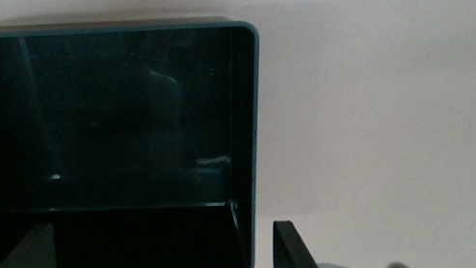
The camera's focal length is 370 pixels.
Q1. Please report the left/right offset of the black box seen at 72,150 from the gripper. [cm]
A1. Left by 11.7 centimeters

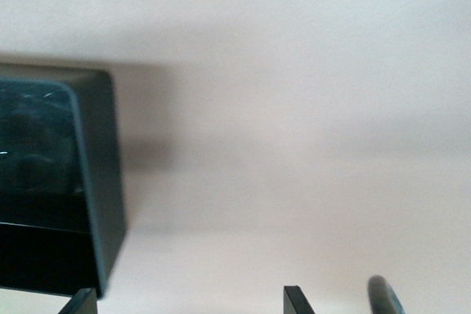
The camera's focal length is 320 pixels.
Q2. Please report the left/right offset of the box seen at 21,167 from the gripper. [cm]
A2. Left by 20.9 centimeters

